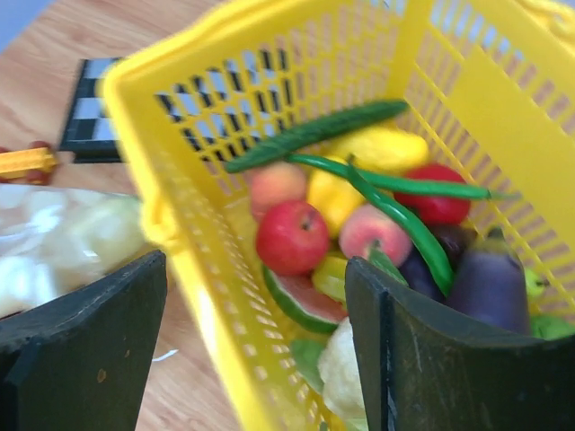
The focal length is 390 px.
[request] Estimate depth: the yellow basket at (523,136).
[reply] 33.9 cm.
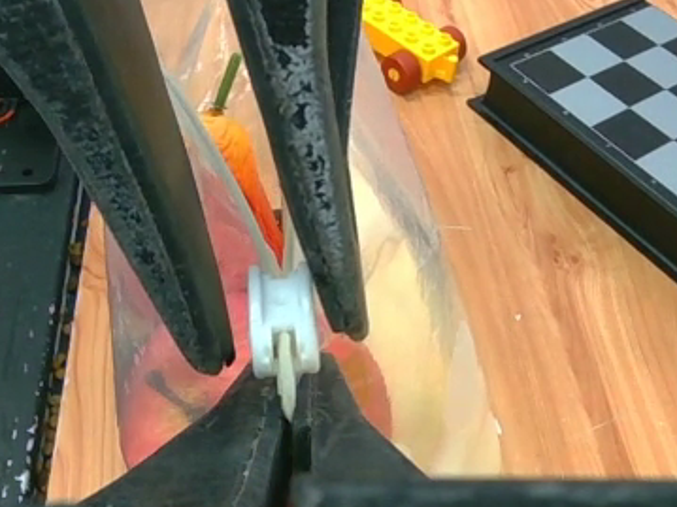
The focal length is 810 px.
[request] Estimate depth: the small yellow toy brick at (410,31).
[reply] 56.0 cm.
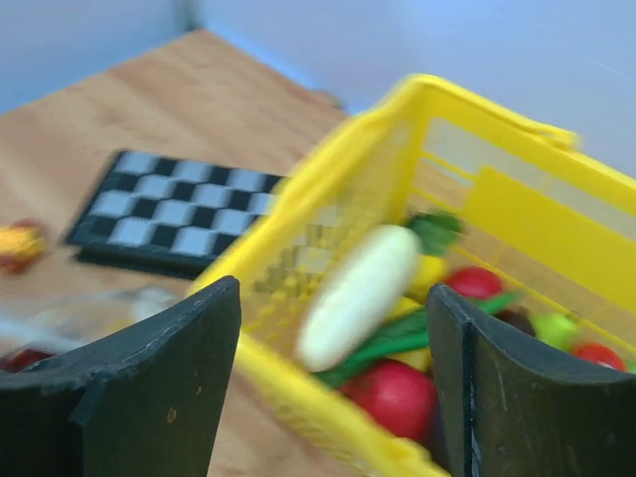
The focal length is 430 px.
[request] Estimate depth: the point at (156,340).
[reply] 9.3 cm.
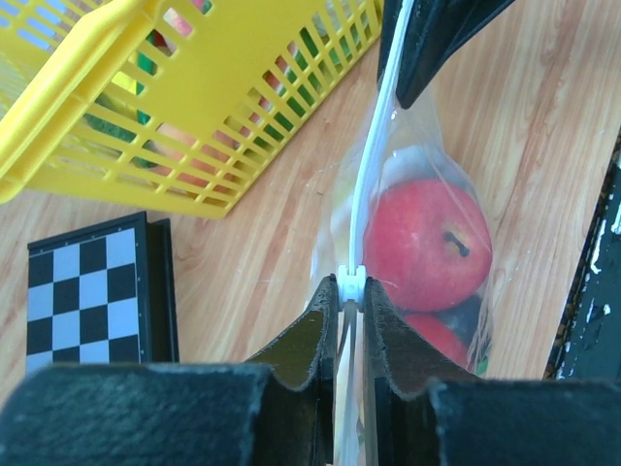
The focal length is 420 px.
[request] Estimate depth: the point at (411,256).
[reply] 20.1 cm.
